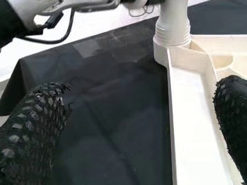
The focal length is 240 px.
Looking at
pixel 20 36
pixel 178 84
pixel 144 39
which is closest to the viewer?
pixel 20 36

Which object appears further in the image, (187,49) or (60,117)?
(187,49)

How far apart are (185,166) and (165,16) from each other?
0.698 feet

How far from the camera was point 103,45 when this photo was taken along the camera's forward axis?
1.530 feet

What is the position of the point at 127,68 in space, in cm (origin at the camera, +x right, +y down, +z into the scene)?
(0.7, -4.1, 40.2)

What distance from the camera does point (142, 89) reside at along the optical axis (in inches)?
14.01

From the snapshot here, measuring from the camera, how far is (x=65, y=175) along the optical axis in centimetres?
26.0

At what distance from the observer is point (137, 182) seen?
9.77 inches

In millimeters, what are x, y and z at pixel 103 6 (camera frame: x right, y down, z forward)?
(-24, -103, 276)

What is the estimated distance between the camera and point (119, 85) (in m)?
0.37

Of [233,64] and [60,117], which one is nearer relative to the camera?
[60,117]

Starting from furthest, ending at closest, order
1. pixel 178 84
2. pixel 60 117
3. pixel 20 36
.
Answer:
pixel 178 84 > pixel 20 36 > pixel 60 117

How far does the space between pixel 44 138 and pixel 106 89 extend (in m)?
0.28

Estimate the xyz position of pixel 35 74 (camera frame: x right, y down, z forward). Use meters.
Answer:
(-0.155, -0.033, 0.410)

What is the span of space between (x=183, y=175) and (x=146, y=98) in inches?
5.19

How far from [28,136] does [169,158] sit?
0.722ft

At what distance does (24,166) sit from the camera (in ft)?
0.21

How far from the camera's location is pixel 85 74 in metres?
0.40

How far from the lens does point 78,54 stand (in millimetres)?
450

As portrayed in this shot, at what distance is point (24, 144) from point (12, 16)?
197 mm

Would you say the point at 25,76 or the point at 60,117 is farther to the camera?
the point at 25,76

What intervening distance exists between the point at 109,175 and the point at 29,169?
20.1cm

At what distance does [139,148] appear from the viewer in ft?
0.91
